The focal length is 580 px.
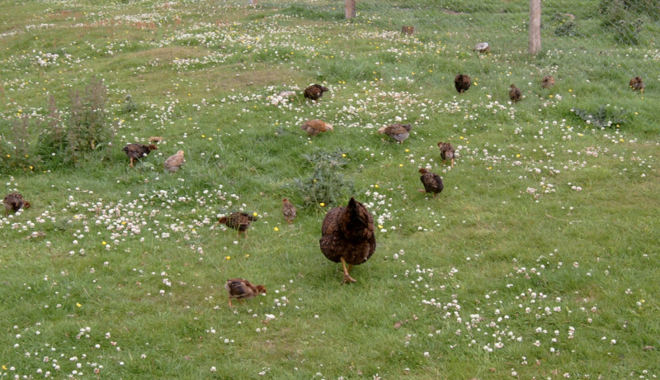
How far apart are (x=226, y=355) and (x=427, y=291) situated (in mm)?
2358

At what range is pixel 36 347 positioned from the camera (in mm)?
5680

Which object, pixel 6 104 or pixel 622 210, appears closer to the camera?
pixel 622 210

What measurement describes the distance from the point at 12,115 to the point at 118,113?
2247mm

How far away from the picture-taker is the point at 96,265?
7168 millimetres

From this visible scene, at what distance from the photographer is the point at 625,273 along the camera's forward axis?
21.5 ft

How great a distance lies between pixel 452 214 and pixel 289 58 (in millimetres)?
8210

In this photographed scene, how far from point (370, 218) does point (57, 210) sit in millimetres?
5031

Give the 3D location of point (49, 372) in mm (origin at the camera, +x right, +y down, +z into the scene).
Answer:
(-2588, 1683, 5309)

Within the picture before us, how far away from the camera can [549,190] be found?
8.77 m

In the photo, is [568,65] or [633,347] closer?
[633,347]

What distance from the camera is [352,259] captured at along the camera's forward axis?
6.70 meters

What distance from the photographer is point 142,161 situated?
398 inches

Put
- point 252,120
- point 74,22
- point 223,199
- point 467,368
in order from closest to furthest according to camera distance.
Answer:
point 467,368, point 223,199, point 252,120, point 74,22

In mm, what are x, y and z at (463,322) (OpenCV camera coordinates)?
(1372, 1363, 5934)

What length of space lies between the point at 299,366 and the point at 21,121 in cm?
877

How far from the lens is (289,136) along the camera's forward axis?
1090 centimetres

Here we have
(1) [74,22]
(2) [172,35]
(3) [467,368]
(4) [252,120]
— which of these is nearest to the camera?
(3) [467,368]

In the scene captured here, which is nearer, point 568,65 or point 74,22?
point 568,65

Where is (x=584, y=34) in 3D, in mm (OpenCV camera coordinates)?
(7405, -4525, 16766)

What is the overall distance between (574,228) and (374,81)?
7.10 metres

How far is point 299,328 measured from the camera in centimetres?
606

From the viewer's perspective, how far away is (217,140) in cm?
1088
